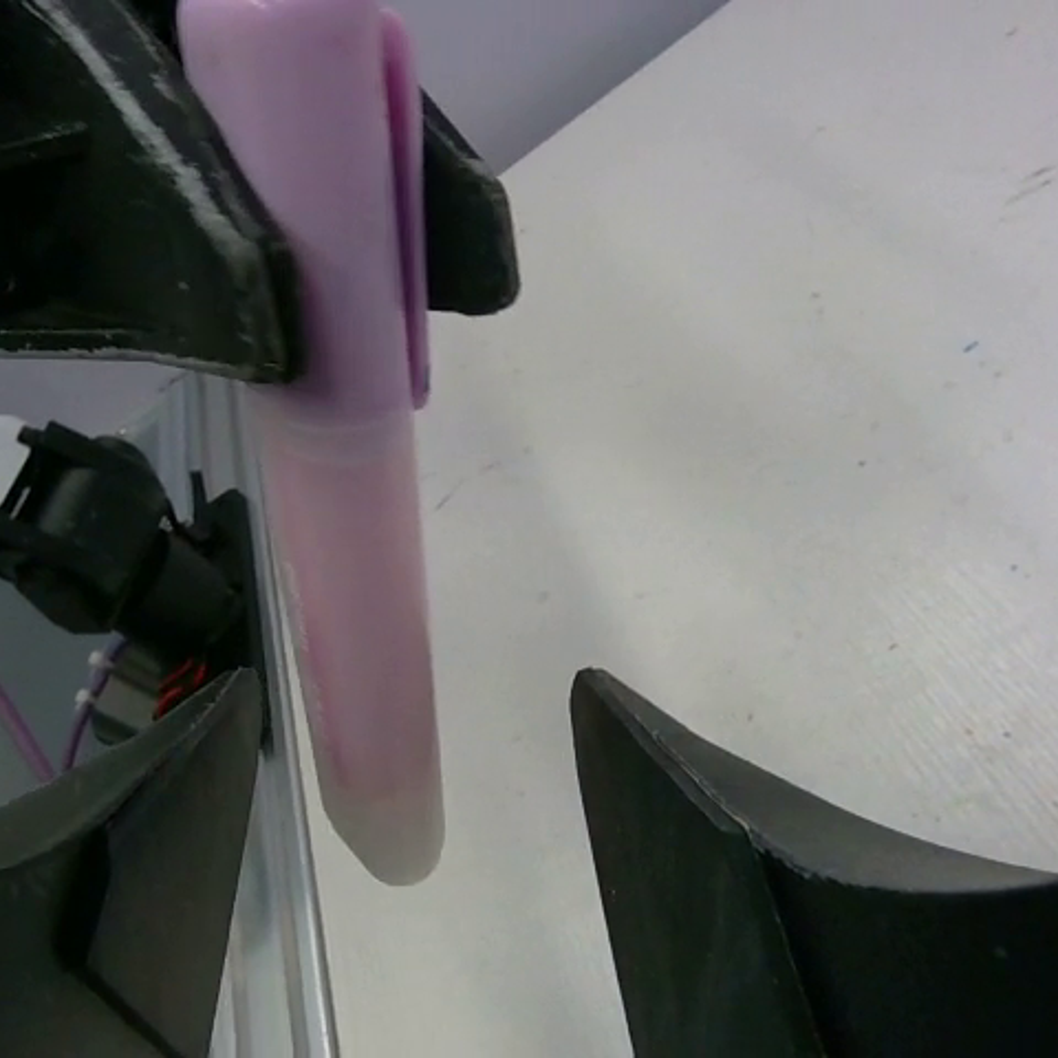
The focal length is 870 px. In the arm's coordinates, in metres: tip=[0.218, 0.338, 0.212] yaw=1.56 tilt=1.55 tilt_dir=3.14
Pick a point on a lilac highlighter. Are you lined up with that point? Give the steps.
Lilac highlighter: at (305, 82)
Going straight down, the gripper lands at: (415, 647)
Error right in the picture: about 0.044 m, ignoring height (the point only appears left of the landing spot because of the viewpoint)
Error up in the picture: about -0.003 m
Picture right, in the arm's axes = (cos(yaw), sin(yaw)) = (cos(1.56), sin(1.56)) = (0.011, 1.000)
Picture up, in the arm's axes = (-sin(yaw), cos(yaw)) = (-1.000, 0.011)
Move = error right * picture right + error up * picture up = 0.044 * (0.011, 1.000) + (-0.003) * (-1.000, 0.011) = (0.003, 0.044) m
Target = tip + move = (0.218, 0.338) + (0.003, 0.044) = (0.221, 0.382) m
Length of the move = sqrt(0.003^2 + 0.044^2) = 0.044 m
Lined up (within 0.02 m)? 0.044 >= 0.02, so no
